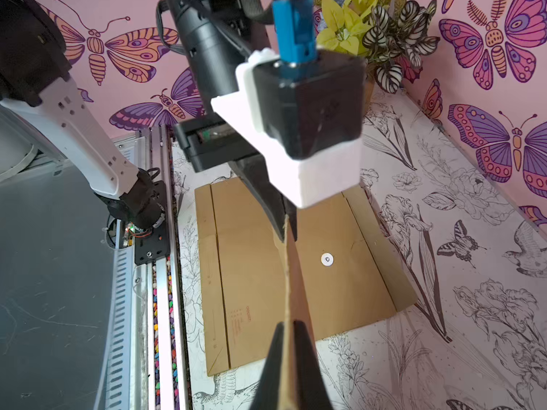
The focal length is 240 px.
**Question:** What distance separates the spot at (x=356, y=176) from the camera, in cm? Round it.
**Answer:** 10 cm

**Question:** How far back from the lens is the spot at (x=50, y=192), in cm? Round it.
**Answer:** 68 cm

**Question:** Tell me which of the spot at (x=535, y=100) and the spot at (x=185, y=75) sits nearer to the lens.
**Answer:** the spot at (x=535, y=100)

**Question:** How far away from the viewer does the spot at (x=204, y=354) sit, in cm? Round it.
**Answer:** 44 cm

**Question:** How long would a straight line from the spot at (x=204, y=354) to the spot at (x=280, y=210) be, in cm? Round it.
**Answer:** 37 cm

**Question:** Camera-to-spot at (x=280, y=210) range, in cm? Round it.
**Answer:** 18 cm

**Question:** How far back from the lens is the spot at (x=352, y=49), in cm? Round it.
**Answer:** 44 cm

